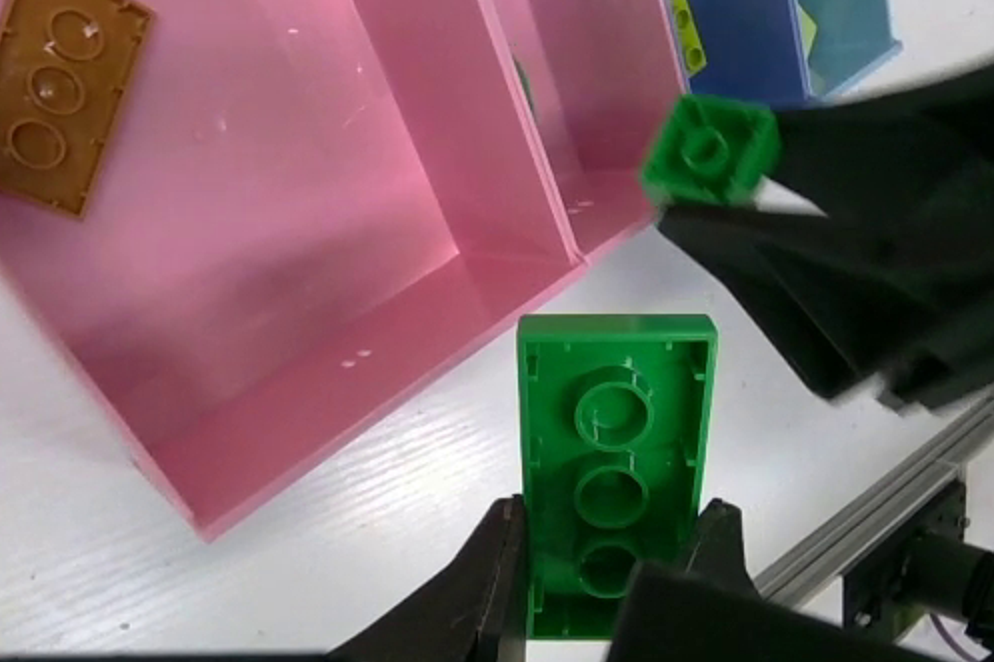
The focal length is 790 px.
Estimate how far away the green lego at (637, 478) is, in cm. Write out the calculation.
Real size ≈ 3.0 cm
Edges: (525, 478), (701, 478)
Apparent size = 701 − 525 = 176 px
Depth = focal length × real size ÷ apparent size = 790 × 3.0 ÷ 176 = 13.5 cm
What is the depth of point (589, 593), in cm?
14.3
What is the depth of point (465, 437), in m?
0.344
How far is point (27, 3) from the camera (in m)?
0.205
